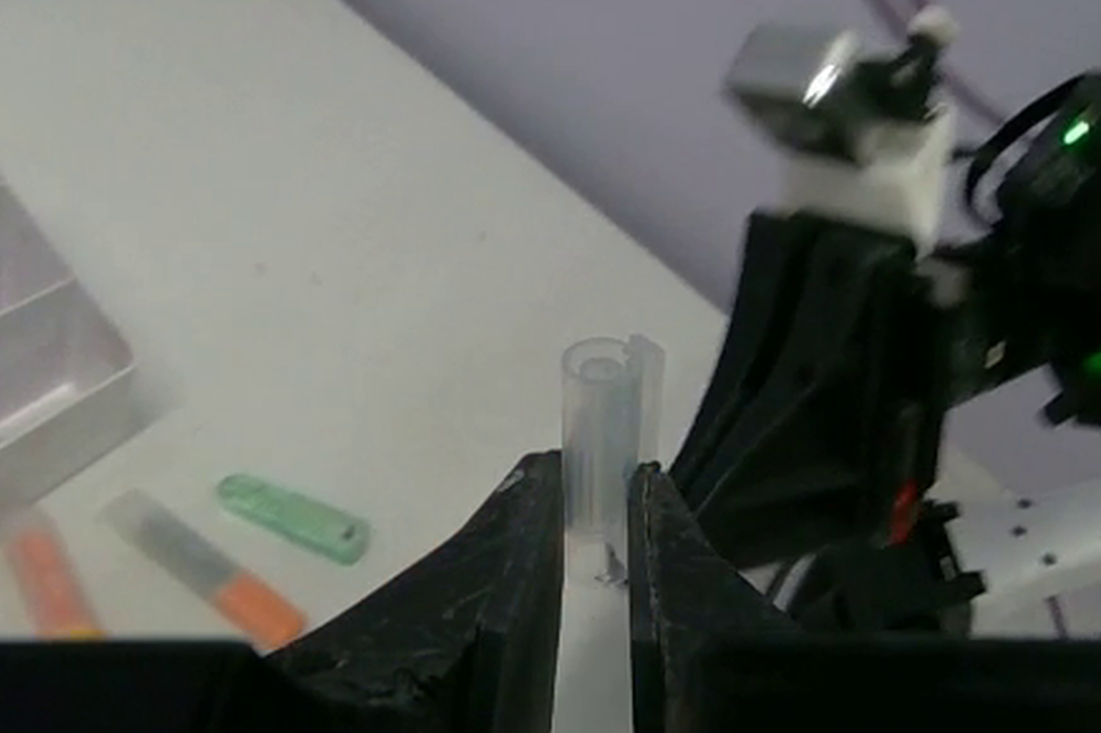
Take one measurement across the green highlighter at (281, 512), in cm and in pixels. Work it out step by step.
True size ~ 8.6 cm
Endpoints: (220, 487), (365, 547)
Apparent size = sqrt((365 - 220)**2 + (547 - 487)**2) = 157 px
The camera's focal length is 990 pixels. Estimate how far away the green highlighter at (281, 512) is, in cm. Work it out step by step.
Distance = focal length * true size / apparent size = 990 * 8.6 / 157 = 54.2 cm
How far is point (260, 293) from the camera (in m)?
0.648
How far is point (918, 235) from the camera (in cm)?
29.8
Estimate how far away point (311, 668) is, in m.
0.072
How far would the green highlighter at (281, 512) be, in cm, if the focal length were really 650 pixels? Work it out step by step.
Distance = focal length * true size / apparent size = 650 * 8.6 / 157 = 35.6 cm
